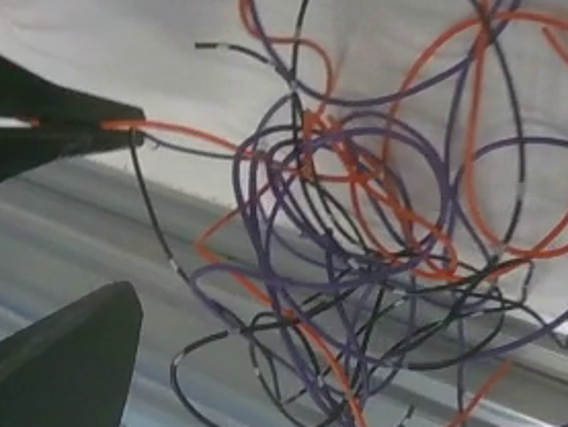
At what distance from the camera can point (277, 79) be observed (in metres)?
0.258

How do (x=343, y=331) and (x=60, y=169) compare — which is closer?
(x=343, y=331)

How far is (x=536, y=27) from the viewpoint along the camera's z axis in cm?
20.0

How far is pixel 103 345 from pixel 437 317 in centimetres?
15.4

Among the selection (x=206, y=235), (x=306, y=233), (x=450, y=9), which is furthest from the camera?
(x=206, y=235)

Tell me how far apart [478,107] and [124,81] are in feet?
0.461

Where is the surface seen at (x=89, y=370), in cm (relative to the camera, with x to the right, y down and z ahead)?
(-2.9, 2.3, 12.2)

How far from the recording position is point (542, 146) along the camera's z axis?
0.213 metres

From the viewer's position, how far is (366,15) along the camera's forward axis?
0.229 m

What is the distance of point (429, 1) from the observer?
0.706 ft

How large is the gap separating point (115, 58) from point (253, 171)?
0.068m

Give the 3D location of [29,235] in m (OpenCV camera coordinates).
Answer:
(-0.116, 0.010, 0.381)

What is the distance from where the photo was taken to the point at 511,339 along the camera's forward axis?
0.248 meters

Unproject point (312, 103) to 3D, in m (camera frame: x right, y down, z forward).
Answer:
(0.010, -0.035, 0.253)

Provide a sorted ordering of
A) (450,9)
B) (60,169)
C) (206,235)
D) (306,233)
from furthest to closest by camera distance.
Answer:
(60,169), (206,235), (306,233), (450,9)

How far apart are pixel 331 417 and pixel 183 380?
0.078 m

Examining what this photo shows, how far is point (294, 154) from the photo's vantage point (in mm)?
265

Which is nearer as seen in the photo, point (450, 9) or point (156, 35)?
point (450, 9)

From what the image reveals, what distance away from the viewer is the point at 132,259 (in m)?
0.343

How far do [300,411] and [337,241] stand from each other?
0.084 meters

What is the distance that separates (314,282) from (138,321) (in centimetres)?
14.3

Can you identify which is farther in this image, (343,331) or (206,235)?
(206,235)

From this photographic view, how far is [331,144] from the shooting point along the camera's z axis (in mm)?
253
